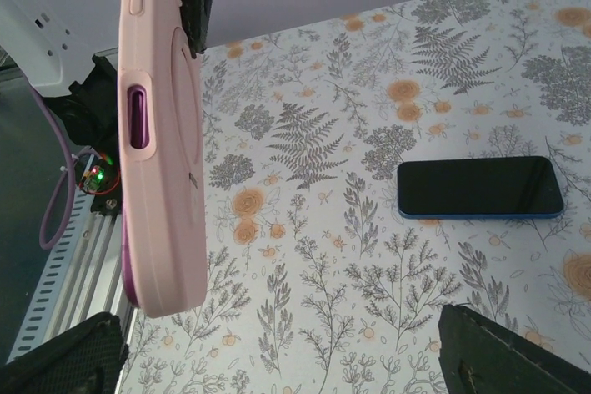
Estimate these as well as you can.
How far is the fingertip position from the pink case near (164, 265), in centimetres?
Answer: 3.6
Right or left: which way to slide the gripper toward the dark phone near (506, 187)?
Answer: right
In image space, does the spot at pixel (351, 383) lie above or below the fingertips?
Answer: below
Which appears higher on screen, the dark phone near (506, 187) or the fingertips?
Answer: the dark phone near (506, 187)
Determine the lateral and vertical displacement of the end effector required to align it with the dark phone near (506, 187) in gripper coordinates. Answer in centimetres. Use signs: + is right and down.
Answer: 22.1, 6.6
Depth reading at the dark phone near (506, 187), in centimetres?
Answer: 35.4
